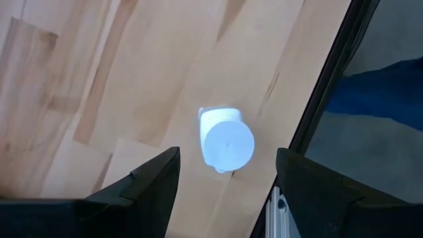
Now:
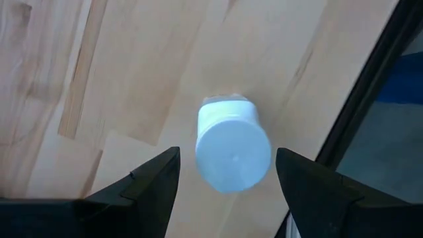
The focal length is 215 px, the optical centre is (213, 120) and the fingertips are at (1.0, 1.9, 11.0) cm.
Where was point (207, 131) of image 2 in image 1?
[209, 130]
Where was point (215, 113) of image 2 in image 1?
[213, 117]
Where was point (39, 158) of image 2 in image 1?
[54, 162]
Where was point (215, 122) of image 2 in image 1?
[216, 123]
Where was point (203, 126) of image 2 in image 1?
[206, 127]
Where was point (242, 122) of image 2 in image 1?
[235, 122]
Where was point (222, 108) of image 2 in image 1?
[219, 113]
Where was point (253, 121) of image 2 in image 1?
[242, 122]
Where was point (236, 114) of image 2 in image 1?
[230, 117]
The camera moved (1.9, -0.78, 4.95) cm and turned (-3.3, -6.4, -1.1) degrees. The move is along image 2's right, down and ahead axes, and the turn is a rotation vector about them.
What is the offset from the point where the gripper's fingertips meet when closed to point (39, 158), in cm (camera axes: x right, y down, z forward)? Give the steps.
In image 1: (54, 162)
Lens distortion: small
Without the rotation = (54, 162) rotated by (3.3, 6.4, 1.1) degrees = (89, 144)
Disparity in x = 89 - 39 = 50 px
Pixels from centre = 89 - 213 = -124 px
Depth = (focal length * move right - pixels from centre * move ahead) / disparity = (215 * 1.9 - (-124) * 4.95) / 50 = (408.5 - (-613.8)) / 50 = 1022.3 / 50 = 20.4 cm
Right of the camera: about -16.7 cm
Down from the camera: about 3.6 cm
Offset = (right, down, depth) - fingertips = (-16.7, 3.6, 20.4) - (1.0, 1.9, 11.0) = (-17.7, 1.7, 9.4) cm
Between the fingers? no
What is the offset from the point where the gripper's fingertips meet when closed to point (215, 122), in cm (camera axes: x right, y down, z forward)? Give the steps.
In image 1: (216, 123)
Lens distortion: small
Without the rotation = (216, 123) rotated by (3.3, 6.4, 1.1) degrees = (240, 111)
Disparity in x = 240 - 215 = 25 px
Pixels from centre = 240 - 213 = 27 px
Depth = (focal length * move right - pixels from centre * move ahead) / disparity = (215 * 1.9 - 27 * 4.95) / 25 = (408.5 - 133.65) / 25 = 274.85 / 25 = 11.0 cm
Right of the camera = (x - centre x) * depth / focal length = (215 - 213) * 11.0 / 215 = 0.1 cm
Down from the camera = (y - centre y) * depth / focal length = (122 - 120) * 11.0 / 215 = 0.1 cm
Offset = (right, down, depth) - fingertips = (0.1, 0.1, 11.0) - (1.0, 1.9, 11.0) = (-0.9, -1.8, 0.0) cm
Between the fingers? maybe
